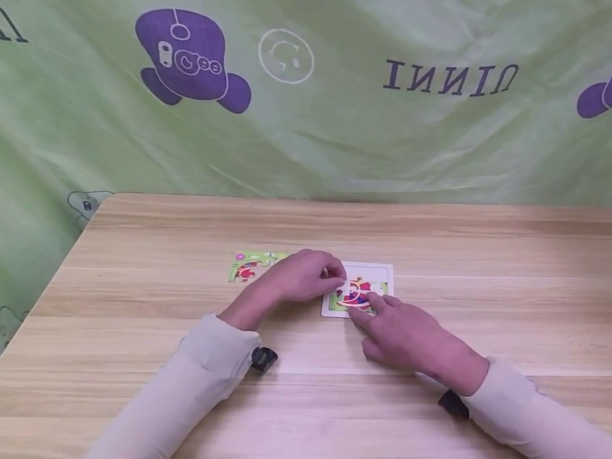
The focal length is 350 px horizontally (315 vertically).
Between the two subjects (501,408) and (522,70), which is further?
(522,70)

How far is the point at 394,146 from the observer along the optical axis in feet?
1.776

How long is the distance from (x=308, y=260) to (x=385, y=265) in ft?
0.539

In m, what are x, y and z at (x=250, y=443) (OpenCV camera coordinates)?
(-0.064, 0.278, 0.410)

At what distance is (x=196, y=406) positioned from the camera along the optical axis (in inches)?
14.68

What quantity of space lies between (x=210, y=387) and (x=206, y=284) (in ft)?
0.720

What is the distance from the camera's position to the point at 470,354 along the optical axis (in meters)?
0.356

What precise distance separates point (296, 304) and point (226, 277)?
124mm

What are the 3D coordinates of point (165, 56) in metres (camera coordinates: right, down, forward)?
(-0.168, -0.234, 0.461)

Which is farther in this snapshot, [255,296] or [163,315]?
[163,315]

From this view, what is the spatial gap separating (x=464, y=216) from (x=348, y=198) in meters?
0.231

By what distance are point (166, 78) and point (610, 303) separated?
0.748m

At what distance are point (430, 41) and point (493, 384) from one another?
0.434m

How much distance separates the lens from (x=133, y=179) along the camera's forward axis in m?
0.696

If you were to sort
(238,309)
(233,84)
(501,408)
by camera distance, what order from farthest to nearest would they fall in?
1. (233,84)
2. (238,309)
3. (501,408)

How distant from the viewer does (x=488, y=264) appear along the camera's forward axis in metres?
0.556

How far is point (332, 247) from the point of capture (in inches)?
23.90

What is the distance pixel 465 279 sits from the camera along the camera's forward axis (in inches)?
21.18

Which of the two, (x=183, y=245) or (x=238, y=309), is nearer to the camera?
(x=238, y=309)

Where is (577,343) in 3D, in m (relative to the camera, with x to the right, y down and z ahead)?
(0.395, 0.185, 0.448)

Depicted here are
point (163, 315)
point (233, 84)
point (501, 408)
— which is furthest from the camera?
point (163, 315)

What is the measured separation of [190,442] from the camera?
42.4cm

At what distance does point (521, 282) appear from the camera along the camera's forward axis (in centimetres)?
52.5
